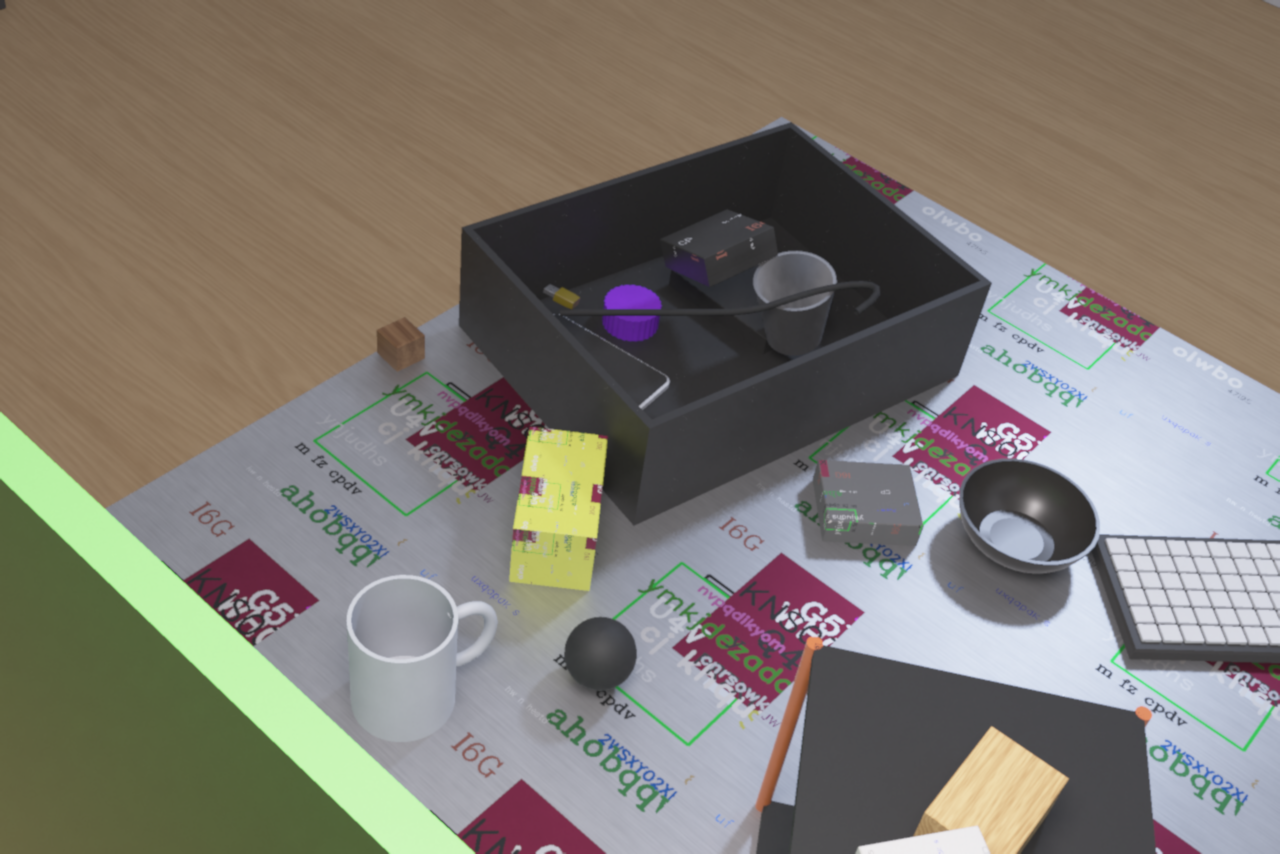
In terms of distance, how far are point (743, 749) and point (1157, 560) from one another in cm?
43.1

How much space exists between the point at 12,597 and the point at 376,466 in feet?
2.01

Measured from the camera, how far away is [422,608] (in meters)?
1.08

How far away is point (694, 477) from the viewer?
1265mm

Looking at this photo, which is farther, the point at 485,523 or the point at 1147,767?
the point at 485,523

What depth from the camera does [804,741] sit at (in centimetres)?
87.9

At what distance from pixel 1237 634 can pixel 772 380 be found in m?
0.45

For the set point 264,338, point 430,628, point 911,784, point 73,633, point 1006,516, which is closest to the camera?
point 73,633

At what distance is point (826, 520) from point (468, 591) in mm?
315

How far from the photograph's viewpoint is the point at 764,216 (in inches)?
62.55

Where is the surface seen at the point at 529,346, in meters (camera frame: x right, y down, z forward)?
(-0.100, -0.073, 1.303)

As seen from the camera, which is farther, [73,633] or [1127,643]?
[1127,643]

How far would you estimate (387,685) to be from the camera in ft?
3.38

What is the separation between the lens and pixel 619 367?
54.45 inches

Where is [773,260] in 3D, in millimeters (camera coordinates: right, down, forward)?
(127, -159, 1380)

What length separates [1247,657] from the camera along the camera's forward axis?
1217mm

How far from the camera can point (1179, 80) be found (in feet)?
12.43
